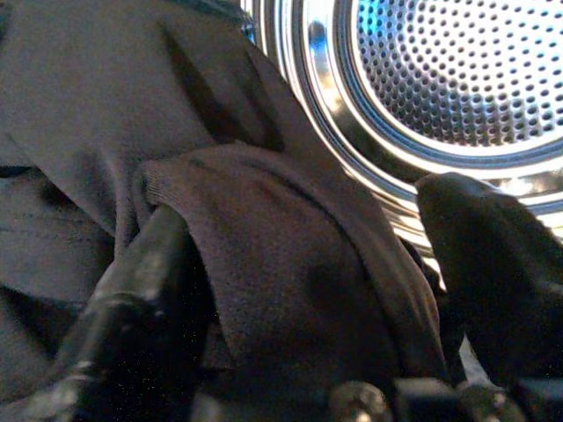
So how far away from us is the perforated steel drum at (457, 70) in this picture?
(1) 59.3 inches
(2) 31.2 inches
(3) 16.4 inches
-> 3
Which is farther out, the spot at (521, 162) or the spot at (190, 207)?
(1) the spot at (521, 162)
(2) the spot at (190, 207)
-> 1
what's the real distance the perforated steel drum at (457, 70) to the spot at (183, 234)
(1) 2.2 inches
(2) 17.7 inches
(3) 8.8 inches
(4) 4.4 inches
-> 2
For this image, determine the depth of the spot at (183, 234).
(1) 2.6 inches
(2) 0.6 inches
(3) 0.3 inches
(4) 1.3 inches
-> 1
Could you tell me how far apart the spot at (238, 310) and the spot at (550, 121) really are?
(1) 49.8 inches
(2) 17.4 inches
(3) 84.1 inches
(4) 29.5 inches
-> 2
